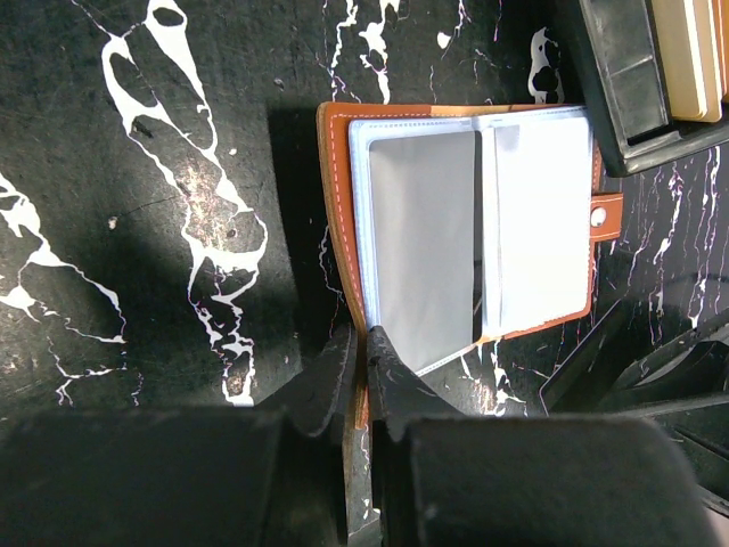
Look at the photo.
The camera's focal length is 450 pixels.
Question: Estimate the distance that separates the surface at (346, 309) and the surface at (357, 319). Answer in centimetres.
Answer: approx 2.4 cm

Question: Is distance camera to the surface at (357, 319) smaller than 30 cm? (yes/no)
Answer: yes

Question: Which object has the greater depth, the surface at (292, 369) or the surface at (177, 268)?
Answer: It would be the surface at (292, 369).

Question: Is the surface at (18, 192) further away from the camera than the surface at (566, 201)? (yes/no)
Answer: no

Question: Can you tell how far the surface at (346, 309) is from the camera? Answer in centimetres.
Answer: About 16.8 cm.

Question: does the surface at (407, 181) sit further than 9 cm away from the lens
(yes/no)
Answer: yes

Question: What's the distance between the surface at (18, 192) and the surface at (177, 268)? Answer in centimetres.
Answer: I'd say 4.2 cm.

